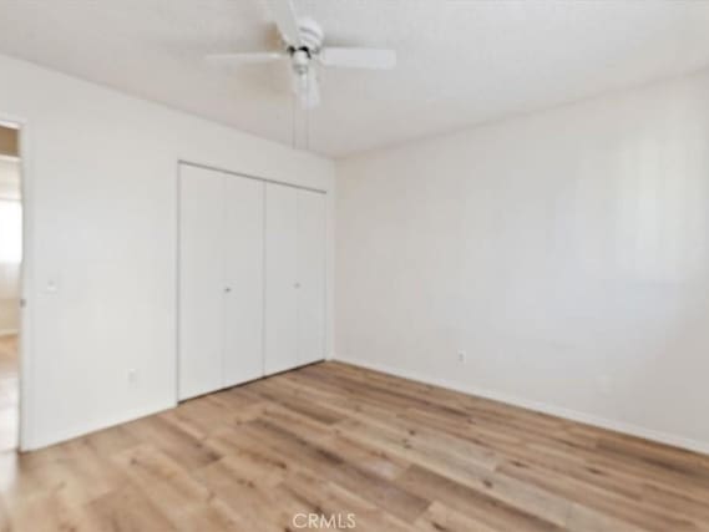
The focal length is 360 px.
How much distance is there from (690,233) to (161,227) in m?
4.14

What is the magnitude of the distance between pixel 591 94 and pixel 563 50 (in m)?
0.80

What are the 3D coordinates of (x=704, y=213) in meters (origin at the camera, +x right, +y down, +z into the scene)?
(2.42, -0.36, 2.43)

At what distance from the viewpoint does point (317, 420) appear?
2.98 metres

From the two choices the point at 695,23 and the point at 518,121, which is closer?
the point at 695,23

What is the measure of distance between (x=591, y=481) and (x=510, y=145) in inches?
106

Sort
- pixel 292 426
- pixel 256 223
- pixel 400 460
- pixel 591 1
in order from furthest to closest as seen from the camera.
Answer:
pixel 256 223
pixel 292 426
pixel 400 460
pixel 591 1

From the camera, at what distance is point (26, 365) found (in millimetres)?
2576

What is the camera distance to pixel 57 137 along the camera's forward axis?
271 cm

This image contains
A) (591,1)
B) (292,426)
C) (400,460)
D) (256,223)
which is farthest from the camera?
(256,223)

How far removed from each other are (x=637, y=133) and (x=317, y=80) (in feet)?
7.93

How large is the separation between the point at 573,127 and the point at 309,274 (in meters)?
3.18

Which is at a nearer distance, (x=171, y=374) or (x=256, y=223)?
(x=171, y=374)

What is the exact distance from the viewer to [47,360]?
2.67 metres

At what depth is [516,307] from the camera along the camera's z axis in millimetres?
3324

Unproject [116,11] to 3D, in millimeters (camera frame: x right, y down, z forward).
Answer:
(-1288, -1380, 2022)

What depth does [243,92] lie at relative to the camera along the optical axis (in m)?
2.96

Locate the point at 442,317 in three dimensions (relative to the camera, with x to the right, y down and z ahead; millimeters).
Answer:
(948, 544, 3849)

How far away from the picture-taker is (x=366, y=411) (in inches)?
124

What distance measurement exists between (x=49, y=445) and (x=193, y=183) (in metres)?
2.29

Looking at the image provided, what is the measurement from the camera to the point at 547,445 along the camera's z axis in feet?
8.39

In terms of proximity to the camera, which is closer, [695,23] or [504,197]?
[695,23]

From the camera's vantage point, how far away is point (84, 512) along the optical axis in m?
1.92
